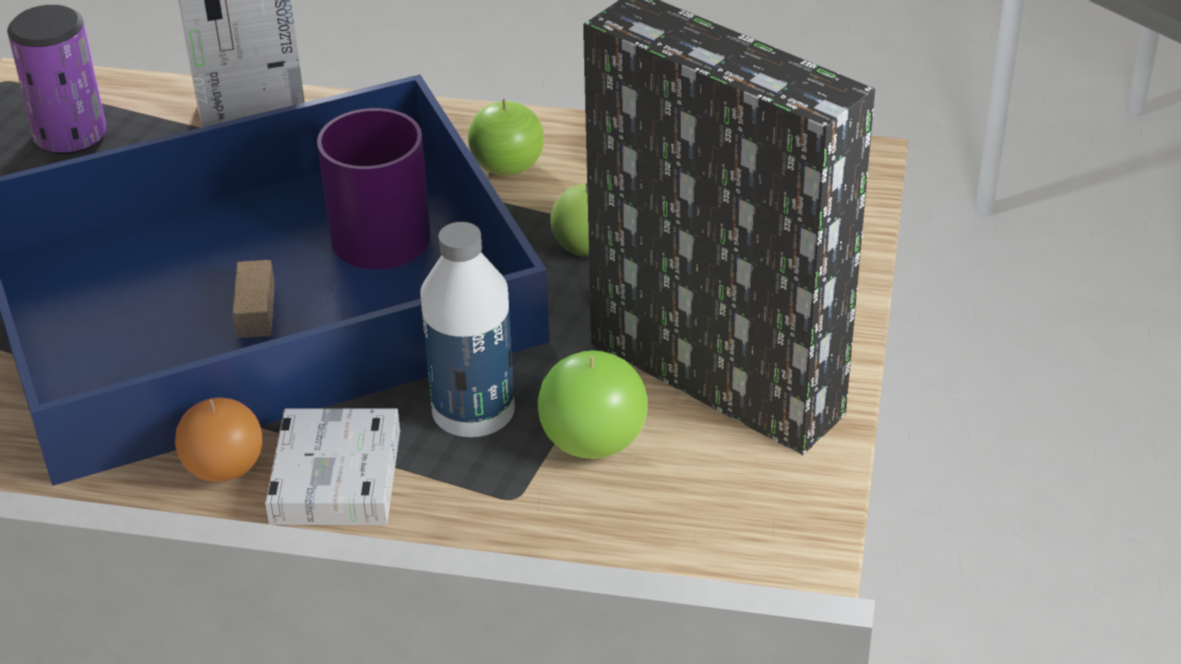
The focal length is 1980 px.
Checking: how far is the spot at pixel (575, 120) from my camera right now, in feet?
6.0 ft
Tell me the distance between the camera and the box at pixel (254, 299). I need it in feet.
5.2 ft
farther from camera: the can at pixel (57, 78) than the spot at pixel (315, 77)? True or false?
False
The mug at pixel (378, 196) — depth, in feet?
5.3 ft
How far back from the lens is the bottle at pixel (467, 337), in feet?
4.7 ft
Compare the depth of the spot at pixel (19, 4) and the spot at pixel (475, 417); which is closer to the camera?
The spot at pixel (475, 417)
